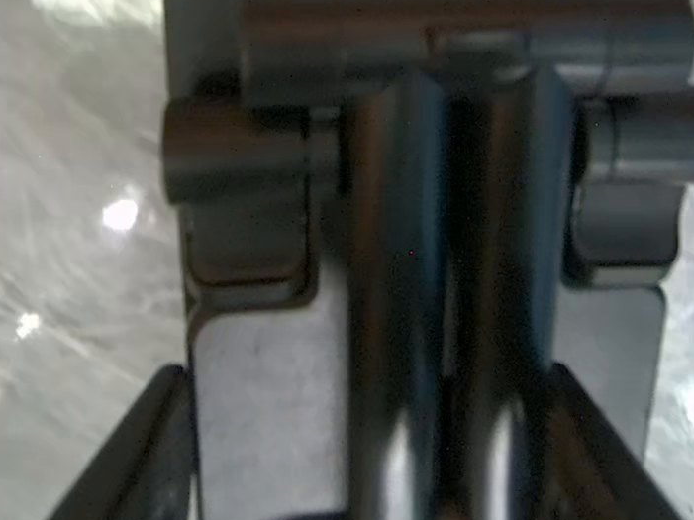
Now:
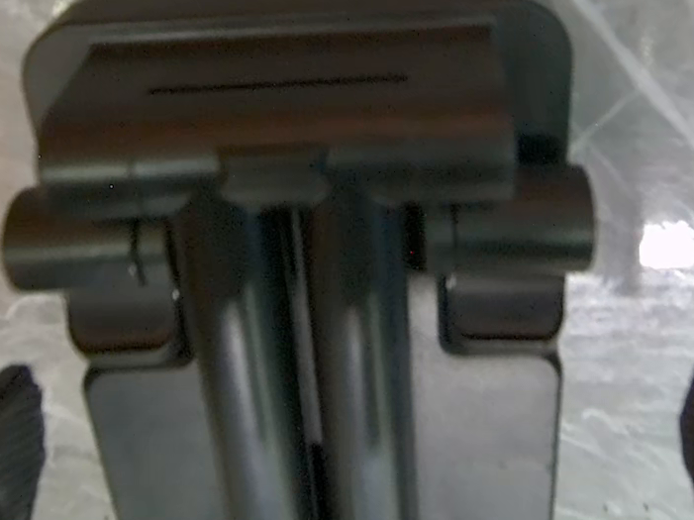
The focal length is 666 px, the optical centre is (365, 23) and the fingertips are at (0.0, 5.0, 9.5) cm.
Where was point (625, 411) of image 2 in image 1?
[685, 422]
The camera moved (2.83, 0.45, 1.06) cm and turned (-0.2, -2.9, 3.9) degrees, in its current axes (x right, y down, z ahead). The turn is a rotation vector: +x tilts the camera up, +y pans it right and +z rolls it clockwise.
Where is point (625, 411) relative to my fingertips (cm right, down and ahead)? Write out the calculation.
In image 1: (685, 422)
Lens distortion: small
With the camera's turn undone = (685, 422) rotated by (0.2, 2.9, -3.9) degrees = (754, 405)
Disparity in x = 754 − 625 = 129 px
Pixels from centre = 754 − 365 = 389 px
Depth = (focal length × move right − pixels from centre × move ahead) / disparity = (666 × 2.83 − 389 × 1.06) / 129 = (1884.78 − 412.34) / 129 = 1472.44 / 129 = 11.4 cm
Right of the camera ≈ 4.5 cm
Down from the camera ≈ 6.2 cm
From the fingertips = (right, down, depth) − fingertips = (4.5, 6.2, 11.4) − (0.0, 5.0, 9.5) = (4.5, 1.2, 1.9) cm
Is that point where the fingertips would close? no
